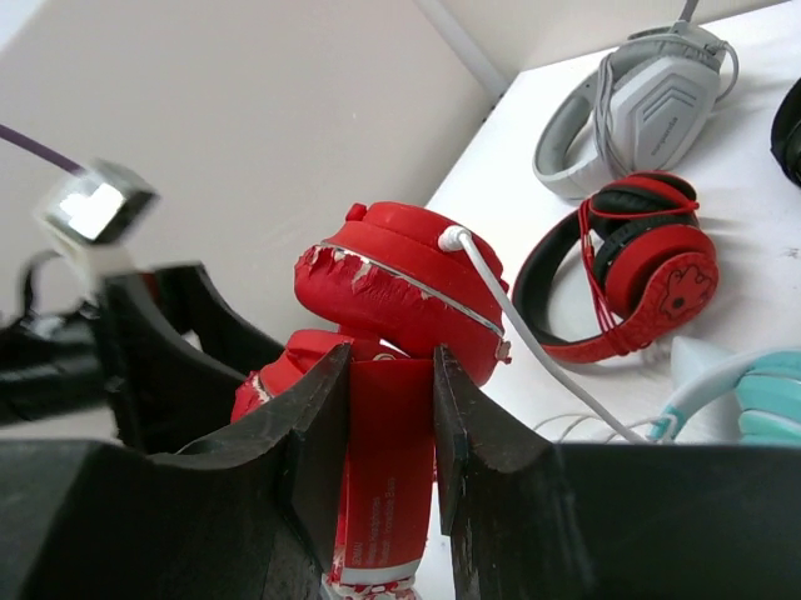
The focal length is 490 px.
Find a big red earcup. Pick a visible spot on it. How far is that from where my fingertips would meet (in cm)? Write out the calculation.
Where the fingertips would meet: pixel (391, 359), depth ≈ 14.9 cm
Big red earcup: pixel (402, 296), depth ≈ 15.1 cm
Ahead = object depth − fingertip depth = 15.1 − 14.9 = 0.2 cm
Right of the fingertips ≈ 0.3 cm
Down from the fingertips ≈ -1.9 cm
Straight-line distance = √(ahead² + right² + down²) = √(0.2² + 0.3² + (-1.9)²) = 1.9 cm
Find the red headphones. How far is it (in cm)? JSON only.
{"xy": [652, 274], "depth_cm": 34.8}
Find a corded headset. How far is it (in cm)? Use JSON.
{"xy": [648, 96], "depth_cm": 44.1}
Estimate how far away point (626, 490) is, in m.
0.03
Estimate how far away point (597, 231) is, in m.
0.44
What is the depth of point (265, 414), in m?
0.09
